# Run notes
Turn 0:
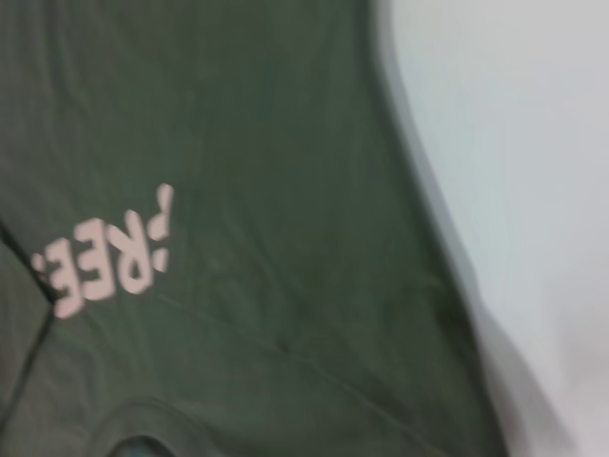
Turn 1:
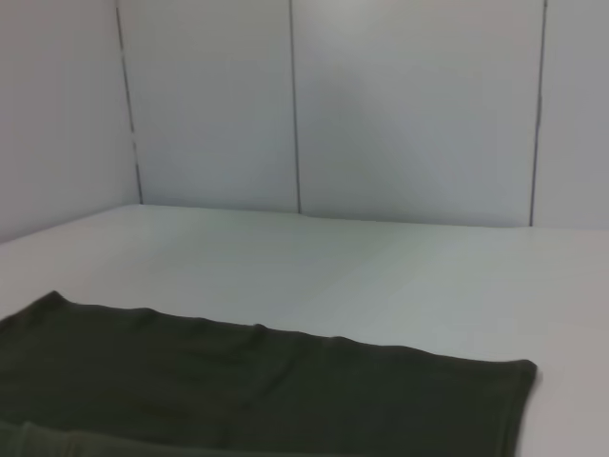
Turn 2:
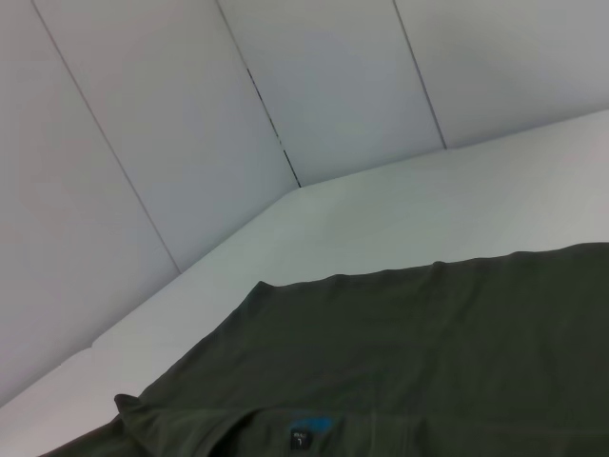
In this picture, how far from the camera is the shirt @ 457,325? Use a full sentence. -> Judging by eye, the shirt @ 457,325 is 0.504 m from the camera.
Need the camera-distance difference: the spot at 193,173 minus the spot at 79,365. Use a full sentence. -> The range offset of the spot at 193,173 beyond the spot at 79,365 is 0.304 m.
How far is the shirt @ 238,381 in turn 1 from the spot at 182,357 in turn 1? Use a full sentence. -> The distance separating the shirt @ 238,381 in turn 1 and the spot at 182,357 in turn 1 is roughly 0.075 m.
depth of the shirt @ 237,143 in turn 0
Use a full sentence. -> The shirt @ 237,143 in turn 0 has a depth from the camera of 0.313 m.
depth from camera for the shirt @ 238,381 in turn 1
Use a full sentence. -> In camera coordinates, the shirt @ 238,381 in turn 1 has a depth of 0.478 m.
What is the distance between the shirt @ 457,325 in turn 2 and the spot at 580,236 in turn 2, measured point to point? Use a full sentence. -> The segment joining the shirt @ 457,325 in turn 2 and the spot at 580,236 in turn 2 has a length of 0.162 m.
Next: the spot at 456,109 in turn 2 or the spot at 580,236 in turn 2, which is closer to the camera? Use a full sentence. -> Looking at the spot at 456,109 in turn 2 and the spot at 580,236 in turn 2, what sits nearer the lens is the spot at 580,236 in turn 2.
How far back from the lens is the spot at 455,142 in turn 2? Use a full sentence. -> The spot at 455,142 in turn 2 is at a depth of 1.070 m.
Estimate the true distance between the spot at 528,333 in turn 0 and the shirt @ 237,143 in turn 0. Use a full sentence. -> The vector from the spot at 528,333 in turn 0 to the shirt @ 237,143 in turn 0 has a length of 0.176 m.
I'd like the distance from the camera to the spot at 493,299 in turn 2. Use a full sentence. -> The spot at 493,299 in turn 2 sits 0.518 m from the camera.
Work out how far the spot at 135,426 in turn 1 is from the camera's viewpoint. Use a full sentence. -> The spot at 135,426 in turn 1 is at a depth of 0.421 m.
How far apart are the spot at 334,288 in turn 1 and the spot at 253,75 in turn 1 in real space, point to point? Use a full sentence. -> The direct distance between the spot at 334,288 in turn 1 and the spot at 253,75 in turn 1 works out to 0.518 m.
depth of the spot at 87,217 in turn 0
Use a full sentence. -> The estimated depth of the spot at 87,217 in turn 0 from the camera is 0.404 m.
